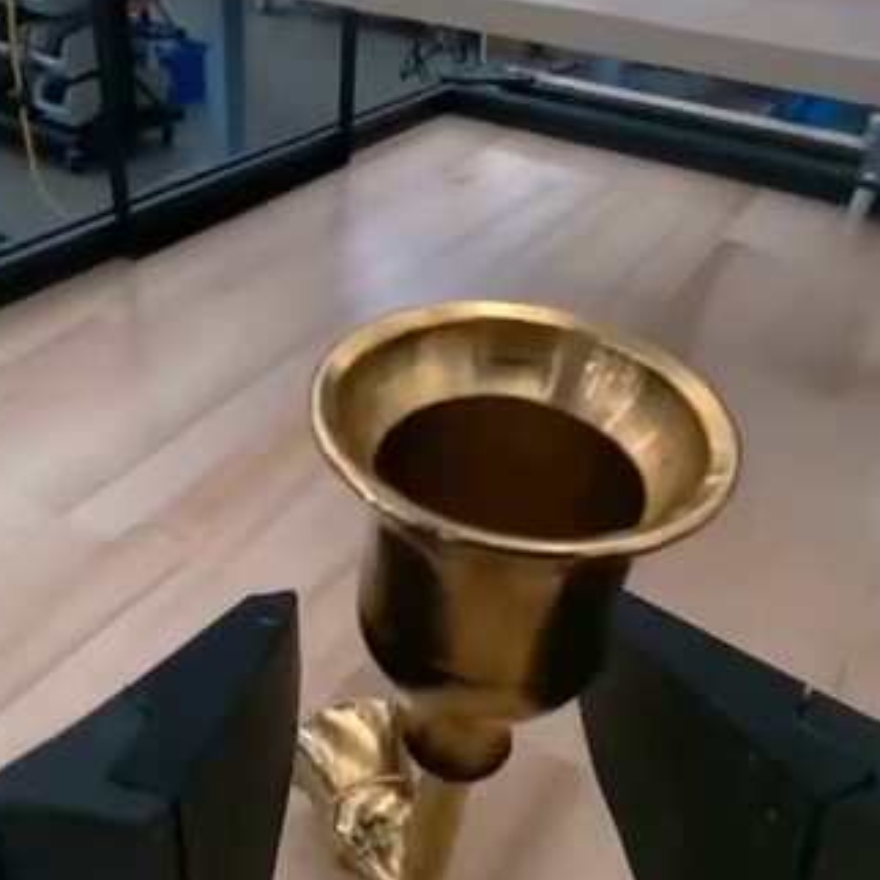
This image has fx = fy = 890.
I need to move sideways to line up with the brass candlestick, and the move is 0.5 cm right.
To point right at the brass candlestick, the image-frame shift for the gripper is up.
